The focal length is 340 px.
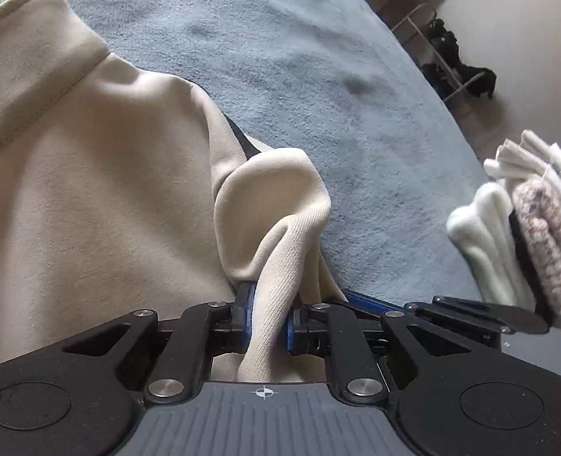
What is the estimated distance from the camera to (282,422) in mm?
55

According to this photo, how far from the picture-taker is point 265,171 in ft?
0.451

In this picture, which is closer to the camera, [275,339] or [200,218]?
[275,339]

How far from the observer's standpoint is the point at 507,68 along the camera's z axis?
118.3 centimetres

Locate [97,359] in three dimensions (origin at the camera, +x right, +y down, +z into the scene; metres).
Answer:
(-0.041, 0.030, 0.065)

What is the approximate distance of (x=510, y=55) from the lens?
1.149 m

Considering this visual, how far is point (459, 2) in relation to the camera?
3.960ft

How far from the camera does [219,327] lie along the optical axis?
97 mm

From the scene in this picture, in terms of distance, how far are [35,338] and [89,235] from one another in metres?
0.044

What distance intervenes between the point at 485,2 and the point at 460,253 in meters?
1.590

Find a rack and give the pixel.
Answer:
(444, 64)

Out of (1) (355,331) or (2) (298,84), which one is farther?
(2) (298,84)

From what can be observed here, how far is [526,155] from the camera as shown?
28.3 centimetres

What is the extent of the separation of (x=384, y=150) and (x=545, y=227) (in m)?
0.185

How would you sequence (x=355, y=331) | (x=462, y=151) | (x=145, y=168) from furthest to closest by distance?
(x=462, y=151) > (x=145, y=168) > (x=355, y=331)

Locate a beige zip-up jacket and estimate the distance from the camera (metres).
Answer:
[85,208], 0.111 metres

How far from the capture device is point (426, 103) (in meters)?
0.512

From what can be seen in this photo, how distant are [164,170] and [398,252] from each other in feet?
0.557

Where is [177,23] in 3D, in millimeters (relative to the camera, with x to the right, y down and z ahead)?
(-72, -143, 198)
